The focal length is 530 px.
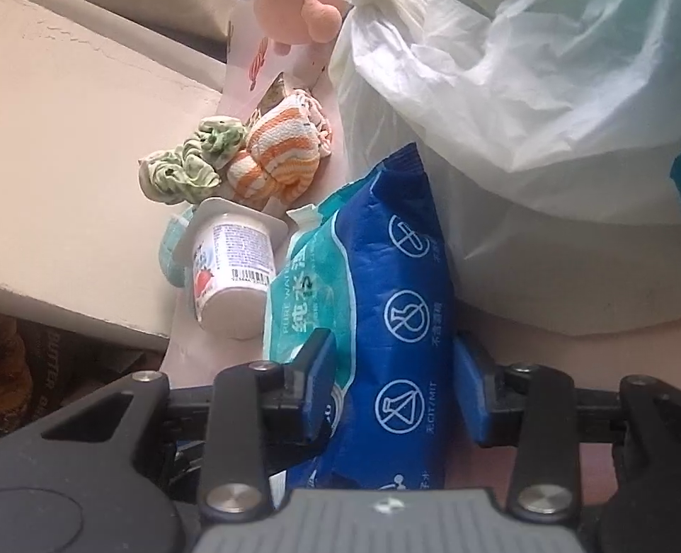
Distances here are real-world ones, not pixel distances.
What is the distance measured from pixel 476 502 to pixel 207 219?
0.29m

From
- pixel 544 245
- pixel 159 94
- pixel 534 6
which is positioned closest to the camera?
pixel 534 6

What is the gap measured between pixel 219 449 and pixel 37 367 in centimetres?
84.1

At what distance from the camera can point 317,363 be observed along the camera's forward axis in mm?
112

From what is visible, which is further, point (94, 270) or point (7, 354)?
point (7, 354)

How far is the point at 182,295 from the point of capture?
0.49 metres

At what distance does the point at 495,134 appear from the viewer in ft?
0.39

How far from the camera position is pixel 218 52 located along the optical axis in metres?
0.62

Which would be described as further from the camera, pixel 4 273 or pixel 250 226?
pixel 4 273

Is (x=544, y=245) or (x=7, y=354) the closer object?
(x=544, y=245)

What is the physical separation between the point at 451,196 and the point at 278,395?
0.07 meters

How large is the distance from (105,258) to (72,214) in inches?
2.18

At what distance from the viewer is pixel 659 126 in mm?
95

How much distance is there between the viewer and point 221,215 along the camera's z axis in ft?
1.06

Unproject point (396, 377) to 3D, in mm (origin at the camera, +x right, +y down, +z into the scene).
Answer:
(13, 25, 127)

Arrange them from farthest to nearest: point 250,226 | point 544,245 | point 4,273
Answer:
1. point 4,273
2. point 250,226
3. point 544,245

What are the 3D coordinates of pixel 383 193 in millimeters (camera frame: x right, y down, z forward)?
(12, -22, 143)

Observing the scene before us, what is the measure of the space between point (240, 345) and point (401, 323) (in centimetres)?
24.2

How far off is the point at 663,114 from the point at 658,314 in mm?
58

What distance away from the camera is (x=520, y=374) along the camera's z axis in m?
0.09

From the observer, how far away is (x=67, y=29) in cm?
47.5

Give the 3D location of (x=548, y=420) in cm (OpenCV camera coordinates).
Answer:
(3.2, 2.3, 7.5)

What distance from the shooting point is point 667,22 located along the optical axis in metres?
0.08
